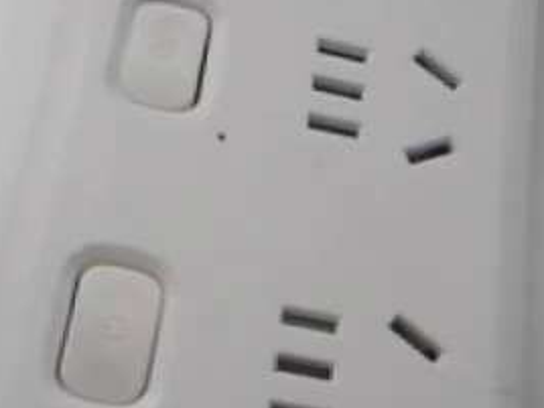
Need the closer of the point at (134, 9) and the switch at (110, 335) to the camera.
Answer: the switch at (110, 335)
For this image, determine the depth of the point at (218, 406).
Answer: ~12.1 centimetres
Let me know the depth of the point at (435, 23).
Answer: ~15.2 centimetres
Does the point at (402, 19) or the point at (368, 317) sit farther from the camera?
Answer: the point at (402, 19)
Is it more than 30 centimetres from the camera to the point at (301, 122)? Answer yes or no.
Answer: no
